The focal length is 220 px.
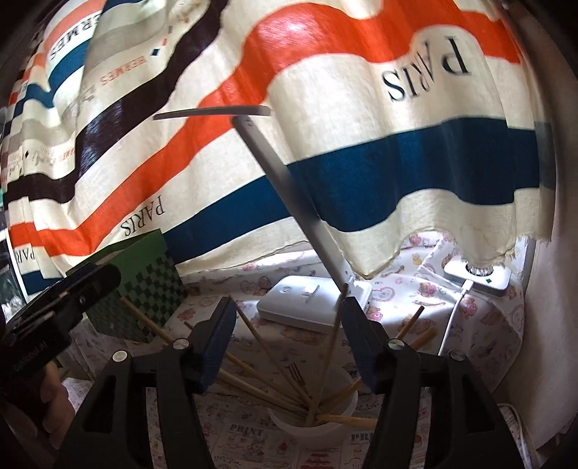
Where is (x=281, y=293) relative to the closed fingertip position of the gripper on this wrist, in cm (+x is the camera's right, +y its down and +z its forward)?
(-1.1, 2.7, 15.1)

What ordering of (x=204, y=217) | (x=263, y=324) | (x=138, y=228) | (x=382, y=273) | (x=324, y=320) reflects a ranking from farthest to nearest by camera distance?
1. (x=138, y=228)
2. (x=204, y=217)
3. (x=382, y=273)
4. (x=263, y=324)
5. (x=324, y=320)

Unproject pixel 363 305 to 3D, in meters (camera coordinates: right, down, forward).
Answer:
(0.080, 0.066, 0.222)

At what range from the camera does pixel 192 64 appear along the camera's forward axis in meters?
0.213

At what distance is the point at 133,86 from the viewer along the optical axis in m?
0.227

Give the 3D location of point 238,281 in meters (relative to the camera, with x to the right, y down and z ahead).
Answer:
(-0.081, 0.061, 0.344)

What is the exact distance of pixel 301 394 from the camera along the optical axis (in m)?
0.210

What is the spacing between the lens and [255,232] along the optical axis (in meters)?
0.318

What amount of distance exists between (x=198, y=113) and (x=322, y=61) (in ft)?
0.557

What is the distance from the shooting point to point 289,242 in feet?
1.015

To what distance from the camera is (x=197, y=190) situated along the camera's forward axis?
30.8 cm

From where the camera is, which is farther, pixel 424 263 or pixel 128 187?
pixel 128 187

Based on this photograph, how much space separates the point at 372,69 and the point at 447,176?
0.123 metres

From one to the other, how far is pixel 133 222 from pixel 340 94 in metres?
0.417

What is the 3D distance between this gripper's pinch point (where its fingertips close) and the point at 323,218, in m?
0.103

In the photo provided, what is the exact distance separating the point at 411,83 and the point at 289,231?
0.238m

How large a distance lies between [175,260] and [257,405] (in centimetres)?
28.5

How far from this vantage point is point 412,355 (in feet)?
0.213

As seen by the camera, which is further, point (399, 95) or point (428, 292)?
point (428, 292)

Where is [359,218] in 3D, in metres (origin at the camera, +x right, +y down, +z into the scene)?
(0.055, -0.019, 0.166)

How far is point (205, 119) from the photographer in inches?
9.88

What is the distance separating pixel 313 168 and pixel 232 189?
0.156m

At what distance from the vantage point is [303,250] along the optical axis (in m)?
0.327

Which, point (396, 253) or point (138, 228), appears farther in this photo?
point (138, 228)

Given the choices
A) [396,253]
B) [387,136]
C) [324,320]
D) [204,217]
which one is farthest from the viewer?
[204,217]

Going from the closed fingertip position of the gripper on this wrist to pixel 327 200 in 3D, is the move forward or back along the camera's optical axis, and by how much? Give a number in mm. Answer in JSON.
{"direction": "forward", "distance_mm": 48}

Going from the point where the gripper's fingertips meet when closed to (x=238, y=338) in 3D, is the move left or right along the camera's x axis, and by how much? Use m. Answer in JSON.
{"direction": "left", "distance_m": 0.062}
